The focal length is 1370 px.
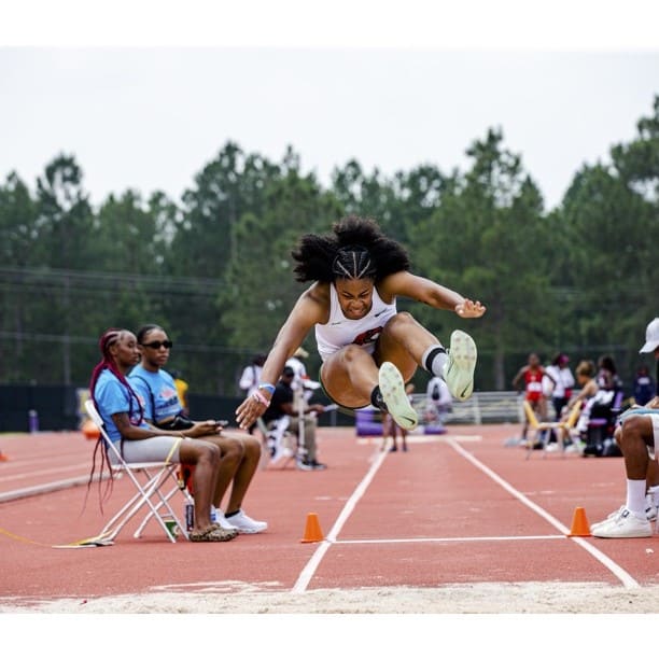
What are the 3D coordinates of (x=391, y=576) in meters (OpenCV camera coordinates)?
(0.33, 1.30, 7.24)

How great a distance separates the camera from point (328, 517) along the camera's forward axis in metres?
11.4

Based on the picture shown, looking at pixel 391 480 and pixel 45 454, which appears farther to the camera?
pixel 45 454

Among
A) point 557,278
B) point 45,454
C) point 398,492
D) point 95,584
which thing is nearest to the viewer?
point 95,584

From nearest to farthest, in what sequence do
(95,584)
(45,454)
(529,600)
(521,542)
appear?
(529,600) < (95,584) < (521,542) < (45,454)

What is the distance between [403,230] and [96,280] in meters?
16.5

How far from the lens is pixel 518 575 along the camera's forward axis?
715 cm

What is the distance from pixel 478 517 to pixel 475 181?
4236 centimetres

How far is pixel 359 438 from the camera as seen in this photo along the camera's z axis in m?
32.0

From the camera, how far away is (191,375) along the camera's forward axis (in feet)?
209

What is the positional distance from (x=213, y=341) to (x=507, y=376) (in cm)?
1464

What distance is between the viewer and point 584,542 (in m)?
8.54

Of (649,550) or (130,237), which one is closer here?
(649,550)

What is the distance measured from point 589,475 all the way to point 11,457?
13.1 metres

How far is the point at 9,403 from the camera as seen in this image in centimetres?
4162

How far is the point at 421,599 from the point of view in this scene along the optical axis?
6.31 m

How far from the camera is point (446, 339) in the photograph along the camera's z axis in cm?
5259

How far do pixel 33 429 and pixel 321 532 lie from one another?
105ft

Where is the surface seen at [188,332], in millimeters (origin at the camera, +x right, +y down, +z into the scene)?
(-6597, 126, 64438)

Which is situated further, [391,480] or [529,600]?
[391,480]

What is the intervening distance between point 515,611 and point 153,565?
286 cm

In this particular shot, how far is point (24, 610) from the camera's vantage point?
6.28 meters

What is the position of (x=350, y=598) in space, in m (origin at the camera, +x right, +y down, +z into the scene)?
(0.10, 1.25, 6.39)
